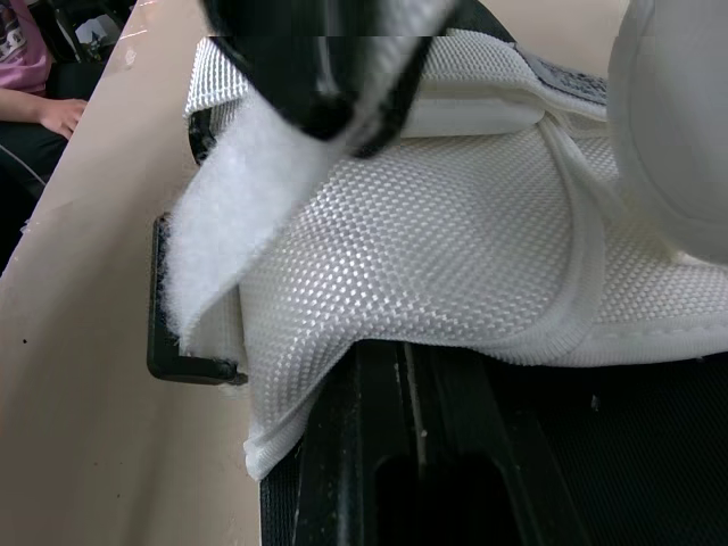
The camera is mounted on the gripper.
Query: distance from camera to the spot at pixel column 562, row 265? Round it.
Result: Approximately 7 centimetres.
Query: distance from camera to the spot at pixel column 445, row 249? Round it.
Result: Approximately 7 centimetres.
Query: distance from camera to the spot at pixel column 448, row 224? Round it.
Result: Approximately 7 centimetres.
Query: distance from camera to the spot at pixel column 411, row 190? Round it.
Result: Approximately 8 centimetres.
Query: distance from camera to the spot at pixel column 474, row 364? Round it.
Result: Approximately 6 centimetres.
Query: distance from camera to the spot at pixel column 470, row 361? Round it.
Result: Approximately 6 centimetres.
